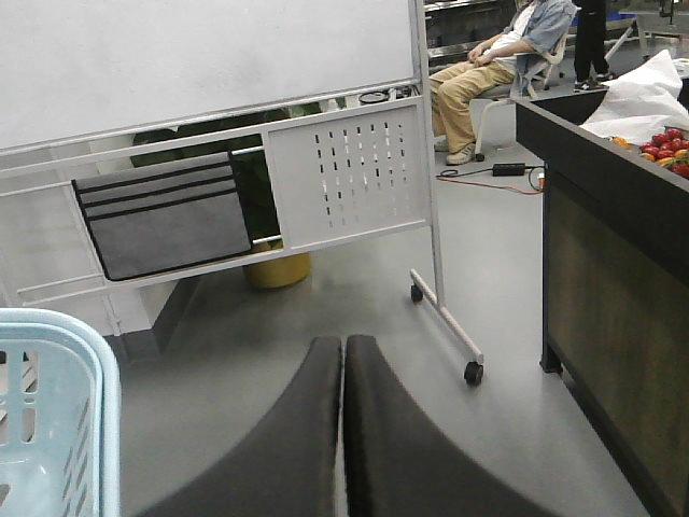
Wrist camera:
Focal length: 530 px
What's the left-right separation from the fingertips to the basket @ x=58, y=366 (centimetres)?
16.4 cm to the left

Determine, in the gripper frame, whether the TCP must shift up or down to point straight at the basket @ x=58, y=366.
down

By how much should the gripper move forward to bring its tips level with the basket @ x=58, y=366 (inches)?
about 6.6 in

